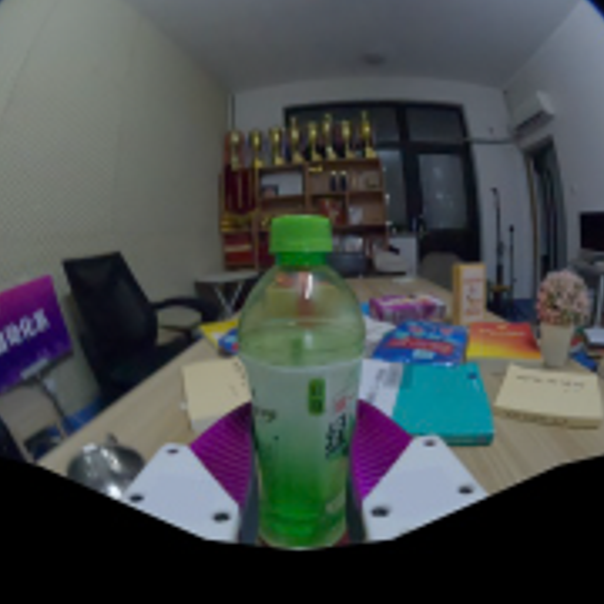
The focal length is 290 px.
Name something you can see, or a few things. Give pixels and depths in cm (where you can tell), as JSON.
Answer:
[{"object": "tan notebook", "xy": [548, 394]}, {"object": "green bottle", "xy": [303, 380], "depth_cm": 9.4}, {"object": "teal book", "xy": [444, 404], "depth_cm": 28.5}, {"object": "purple sign", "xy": [21, 330]}, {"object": "black chair", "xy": [119, 313], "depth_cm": 120.3}]

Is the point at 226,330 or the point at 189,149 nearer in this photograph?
the point at 226,330

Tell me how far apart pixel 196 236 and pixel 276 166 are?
44.74 inches

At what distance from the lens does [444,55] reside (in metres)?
1.997

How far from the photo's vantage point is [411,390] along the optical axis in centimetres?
32.3

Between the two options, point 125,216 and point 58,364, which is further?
point 125,216

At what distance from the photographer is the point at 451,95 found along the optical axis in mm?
2614

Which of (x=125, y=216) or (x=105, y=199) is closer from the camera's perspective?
(x=105, y=199)

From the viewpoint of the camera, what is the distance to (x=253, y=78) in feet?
8.623

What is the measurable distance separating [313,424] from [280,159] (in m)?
3.201

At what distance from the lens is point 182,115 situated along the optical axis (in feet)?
6.774

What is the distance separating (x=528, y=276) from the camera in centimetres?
292.2

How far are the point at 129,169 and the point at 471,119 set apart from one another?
3.740 meters

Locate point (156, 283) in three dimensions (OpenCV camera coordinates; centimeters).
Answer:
(-108.4, -12.5, 198.8)

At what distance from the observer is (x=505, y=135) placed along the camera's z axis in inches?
103.10

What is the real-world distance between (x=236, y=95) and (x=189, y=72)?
1.061 metres

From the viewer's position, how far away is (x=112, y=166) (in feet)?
4.610

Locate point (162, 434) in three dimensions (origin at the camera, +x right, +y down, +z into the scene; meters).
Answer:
(-0.164, 0.160, 0.294)
